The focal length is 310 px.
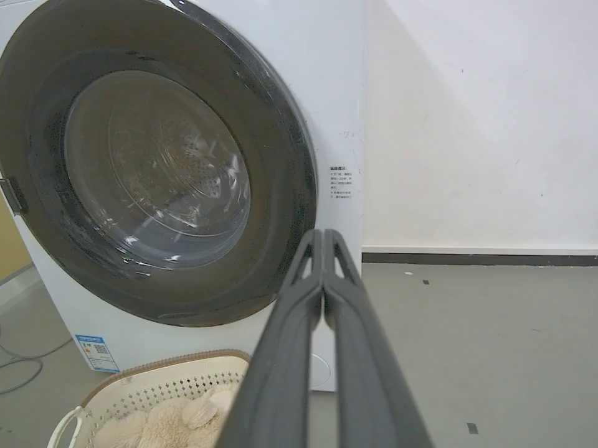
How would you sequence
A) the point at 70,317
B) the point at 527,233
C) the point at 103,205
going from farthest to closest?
the point at 527,233
the point at 70,317
the point at 103,205

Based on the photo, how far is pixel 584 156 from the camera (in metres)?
0.790

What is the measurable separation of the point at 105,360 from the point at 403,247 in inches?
33.79

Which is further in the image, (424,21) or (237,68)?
(424,21)

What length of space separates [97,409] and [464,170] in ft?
3.284

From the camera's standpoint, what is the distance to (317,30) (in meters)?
0.343

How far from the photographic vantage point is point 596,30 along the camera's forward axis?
66.7 cm

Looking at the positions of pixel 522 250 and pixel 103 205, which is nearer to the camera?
pixel 103 205

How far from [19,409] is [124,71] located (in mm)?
764

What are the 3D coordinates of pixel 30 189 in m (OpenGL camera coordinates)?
(-0.411, 0.053, -0.480)

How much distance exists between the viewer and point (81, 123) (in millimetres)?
463

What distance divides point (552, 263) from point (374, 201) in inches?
24.51

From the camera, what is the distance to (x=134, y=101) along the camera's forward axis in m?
0.439

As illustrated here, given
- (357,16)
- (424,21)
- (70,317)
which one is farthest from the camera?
(424,21)

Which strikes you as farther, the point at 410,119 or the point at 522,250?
the point at 522,250

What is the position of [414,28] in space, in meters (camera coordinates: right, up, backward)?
(0.289, 0.491, -0.737)

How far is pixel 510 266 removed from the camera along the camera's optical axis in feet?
3.167

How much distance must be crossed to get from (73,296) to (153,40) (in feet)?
1.679

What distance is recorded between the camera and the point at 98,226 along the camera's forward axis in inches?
20.94

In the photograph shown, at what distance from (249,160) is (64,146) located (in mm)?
301

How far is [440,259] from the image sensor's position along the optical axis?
3.243ft

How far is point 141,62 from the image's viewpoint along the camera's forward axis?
37.9 centimetres

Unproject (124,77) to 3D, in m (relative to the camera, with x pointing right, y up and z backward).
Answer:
(-0.228, 0.193, -0.408)
